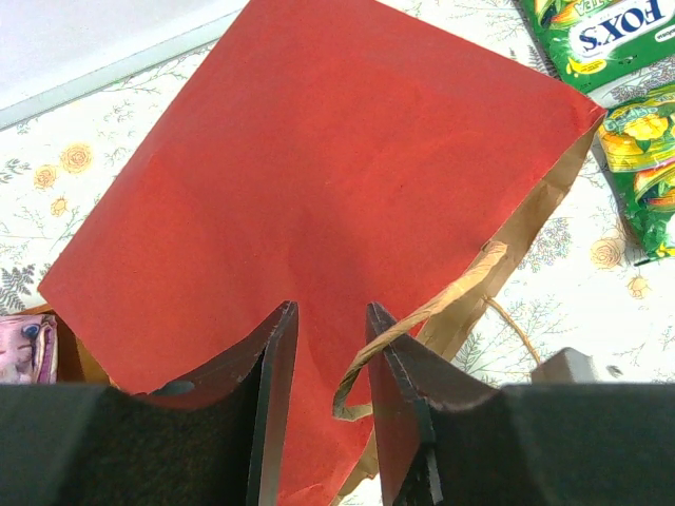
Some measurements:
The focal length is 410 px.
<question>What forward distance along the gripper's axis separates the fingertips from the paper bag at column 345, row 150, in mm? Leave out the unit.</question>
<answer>121</answer>
